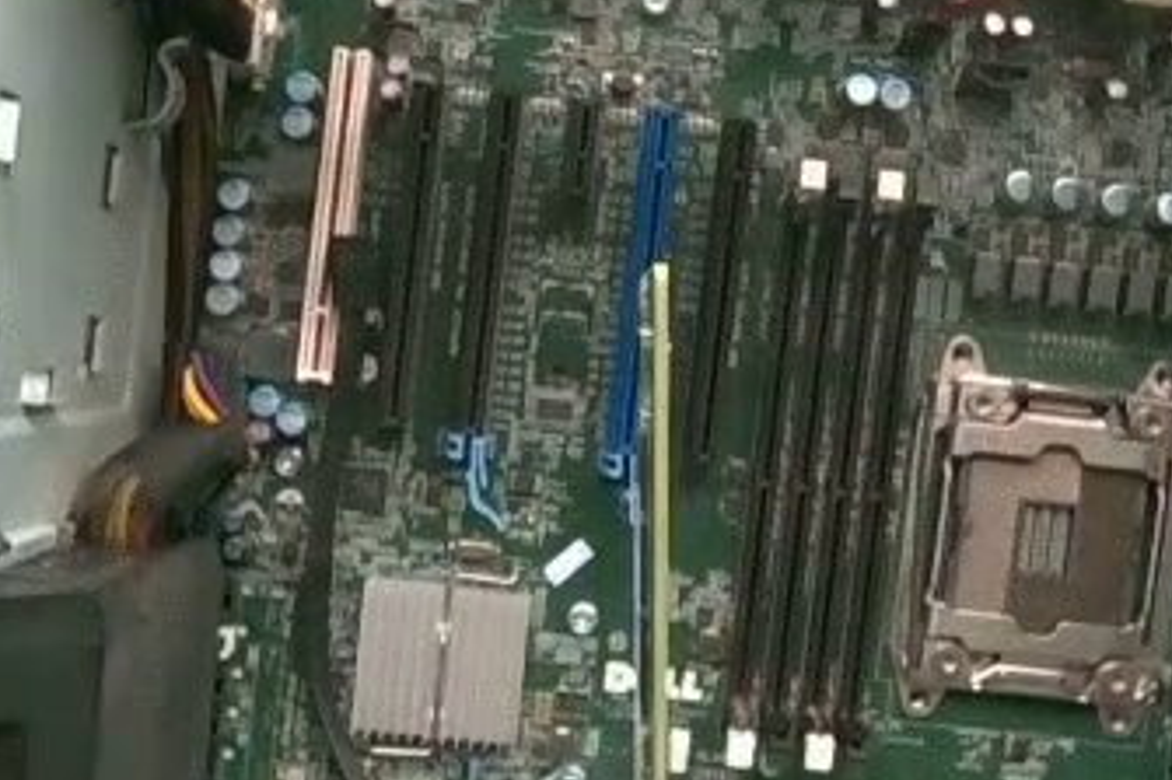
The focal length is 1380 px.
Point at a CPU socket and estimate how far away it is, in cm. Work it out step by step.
Position in the image: (1044, 487)
Edge pixels: (1027, 695), (1058, 385)
Size in pixels = sqrt((1058 - 1027)^2 + (695 - 385)^2) = 312 px
Real size: about 8.3 cm
Distance = focal length * real size / size in pixels = 1380 * 8.3 / 312 = 36.7 cm
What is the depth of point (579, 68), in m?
0.36
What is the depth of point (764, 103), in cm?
36.6
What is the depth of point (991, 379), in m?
0.37
